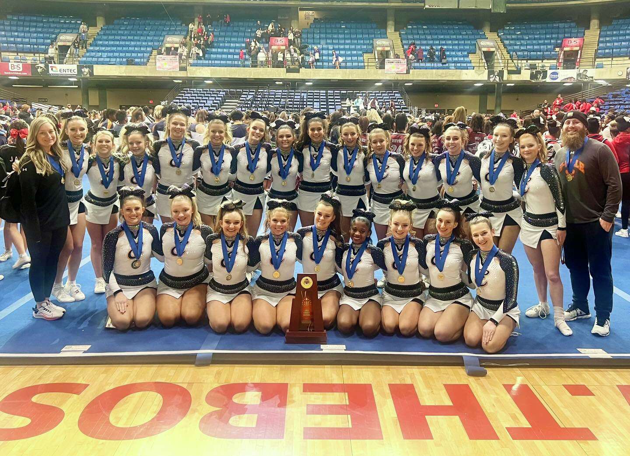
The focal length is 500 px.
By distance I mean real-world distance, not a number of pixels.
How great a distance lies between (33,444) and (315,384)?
1.47 meters

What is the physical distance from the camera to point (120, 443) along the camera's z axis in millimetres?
2400

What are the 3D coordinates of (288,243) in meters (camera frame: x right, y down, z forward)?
(-0.19, 0.11, 3.60)

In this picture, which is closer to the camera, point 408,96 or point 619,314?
point 619,314

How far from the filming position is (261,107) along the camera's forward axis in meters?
17.2

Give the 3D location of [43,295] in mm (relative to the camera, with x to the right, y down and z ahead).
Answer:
(-2054, 509, 3779)

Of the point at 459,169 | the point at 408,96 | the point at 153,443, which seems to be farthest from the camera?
the point at 408,96

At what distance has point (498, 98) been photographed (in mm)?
18797

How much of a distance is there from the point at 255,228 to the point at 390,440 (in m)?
2.46

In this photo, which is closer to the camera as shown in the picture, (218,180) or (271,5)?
(218,180)

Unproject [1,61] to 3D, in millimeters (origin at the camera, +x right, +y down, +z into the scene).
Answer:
(-11613, -6175, 18453)

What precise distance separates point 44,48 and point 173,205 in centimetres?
2089

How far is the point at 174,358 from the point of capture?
3176mm

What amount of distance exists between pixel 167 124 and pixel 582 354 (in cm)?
354

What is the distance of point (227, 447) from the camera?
2387 mm

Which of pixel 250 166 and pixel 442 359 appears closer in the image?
pixel 442 359

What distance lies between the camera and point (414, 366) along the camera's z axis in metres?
3.19

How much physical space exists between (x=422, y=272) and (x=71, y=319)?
265 cm

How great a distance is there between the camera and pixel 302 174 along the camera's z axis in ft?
13.9

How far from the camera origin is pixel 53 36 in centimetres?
2083

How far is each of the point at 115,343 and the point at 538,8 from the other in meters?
23.9

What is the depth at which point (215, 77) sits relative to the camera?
1833 cm

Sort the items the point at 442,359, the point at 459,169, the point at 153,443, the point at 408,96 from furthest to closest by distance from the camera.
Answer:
the point at 408,96
the point at 459,169
the point at 442,359
the point at 153,443
